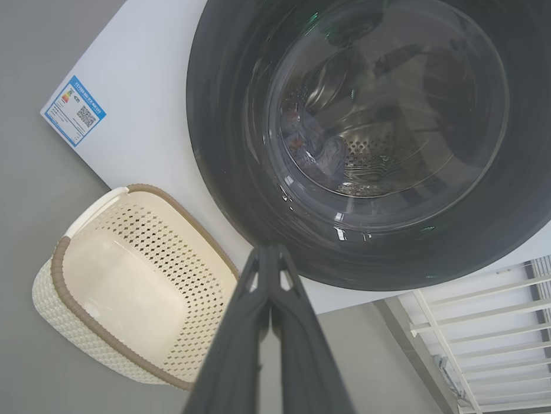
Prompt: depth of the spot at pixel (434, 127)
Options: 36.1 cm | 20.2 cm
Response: 36.1 cm

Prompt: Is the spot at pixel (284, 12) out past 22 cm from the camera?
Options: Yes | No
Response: Yes

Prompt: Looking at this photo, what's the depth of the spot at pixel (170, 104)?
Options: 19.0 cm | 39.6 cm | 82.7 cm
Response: 39.6 cm

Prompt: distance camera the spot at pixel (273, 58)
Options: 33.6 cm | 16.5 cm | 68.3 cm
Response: 33.6 cm

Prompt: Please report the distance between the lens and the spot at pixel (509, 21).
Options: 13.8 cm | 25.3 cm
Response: 25.3 cm

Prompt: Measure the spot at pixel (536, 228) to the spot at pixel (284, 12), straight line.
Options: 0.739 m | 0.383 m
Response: 0.383 m

